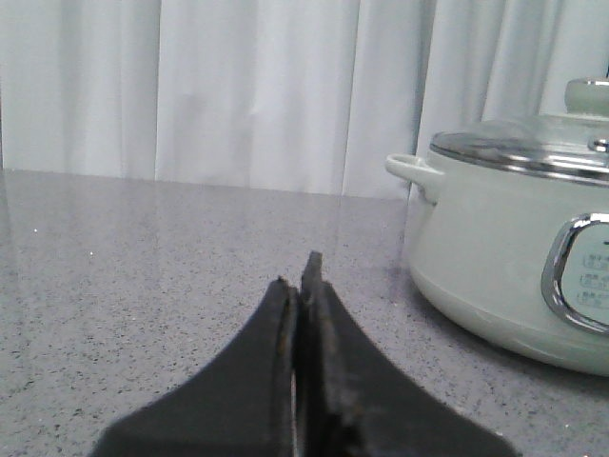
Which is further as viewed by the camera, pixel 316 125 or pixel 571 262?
pixel 316 125

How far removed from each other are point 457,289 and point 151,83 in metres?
0.588

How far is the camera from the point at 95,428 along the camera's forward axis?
23.7 cm

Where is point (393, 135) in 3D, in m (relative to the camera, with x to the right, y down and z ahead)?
(0.145, -0.119, 0.771)

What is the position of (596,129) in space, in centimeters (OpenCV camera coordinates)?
(21.1, -5.7, 34.2)

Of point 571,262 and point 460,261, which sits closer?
point 571,262

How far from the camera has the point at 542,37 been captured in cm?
73.5

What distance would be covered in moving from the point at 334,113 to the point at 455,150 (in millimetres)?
434

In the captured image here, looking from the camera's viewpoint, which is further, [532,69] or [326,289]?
[532,69]

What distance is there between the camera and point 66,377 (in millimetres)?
275

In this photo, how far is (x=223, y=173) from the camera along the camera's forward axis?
31.18 inches

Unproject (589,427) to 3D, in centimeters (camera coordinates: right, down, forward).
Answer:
(16.0, 12.4, 26.4)

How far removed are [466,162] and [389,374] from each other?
11.24 inches

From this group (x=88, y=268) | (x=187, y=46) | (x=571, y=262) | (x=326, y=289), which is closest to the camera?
(x=326, y=289)

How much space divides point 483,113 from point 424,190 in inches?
18.14

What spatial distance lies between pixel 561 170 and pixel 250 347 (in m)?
0.267

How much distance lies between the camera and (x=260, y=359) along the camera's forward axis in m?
0.074

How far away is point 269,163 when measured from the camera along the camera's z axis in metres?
0.790

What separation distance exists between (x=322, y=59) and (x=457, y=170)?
0.455m

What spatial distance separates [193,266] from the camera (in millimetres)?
448

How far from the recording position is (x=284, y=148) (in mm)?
782

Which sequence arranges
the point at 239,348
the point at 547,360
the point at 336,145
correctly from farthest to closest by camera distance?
the point at 336,145 → the point at 547,360 → the point at 239,348

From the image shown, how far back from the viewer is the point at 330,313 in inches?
3.76
